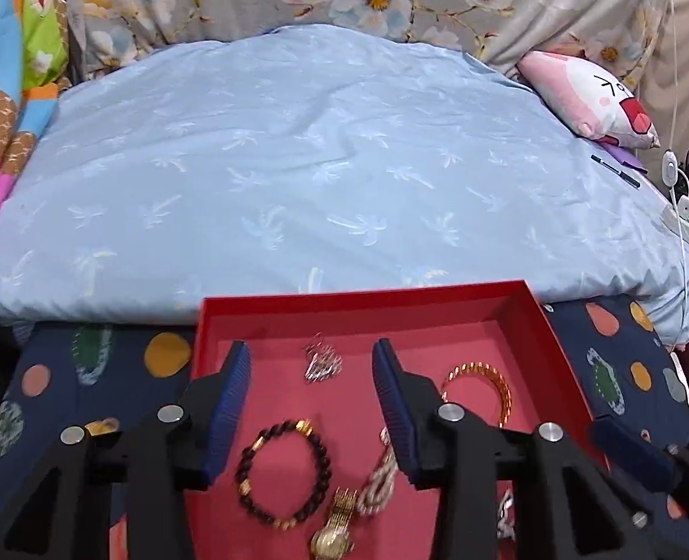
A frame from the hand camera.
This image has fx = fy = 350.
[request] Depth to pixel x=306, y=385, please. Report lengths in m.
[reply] 0.226 m
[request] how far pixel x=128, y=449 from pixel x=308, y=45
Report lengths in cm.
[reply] 87.4 cm
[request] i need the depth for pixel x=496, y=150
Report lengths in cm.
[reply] 46.2 cm
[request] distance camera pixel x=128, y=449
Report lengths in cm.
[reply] 6.3 cm
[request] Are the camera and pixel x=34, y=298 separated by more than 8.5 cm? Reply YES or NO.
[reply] YES
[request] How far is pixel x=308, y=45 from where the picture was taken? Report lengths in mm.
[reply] 693 mm
